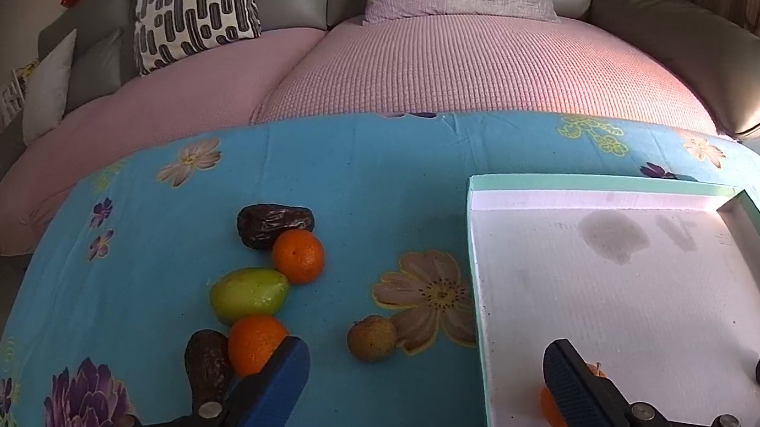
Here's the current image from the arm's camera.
Query: Would the small brown round fruit seen at x=369, y=337 turn out too wide for fingers spreading to 7 centimeters?
Result: no
Query: If the small brown round fruit seen at x=369, y=337 had to go to where the orange seen at x=296, y=255 is, what would the move be in the camera's left/right, up/down and forward/back directions? [cm] Positive means right and up and forward.
Result: (-5, 4, 3)
Query: Assuming the small brown round fruit seen at x=369, y=337 stays put, should the dark wrinkled fruit seen at x=259, y=223 be carried down or up in the picture to reach it?
Result: down
Query: hey, quick one: which side does the dark wrinkled fruit seen at x=259, y=223 need to scoot toward to be centred horizontally in the picture?
Result: right
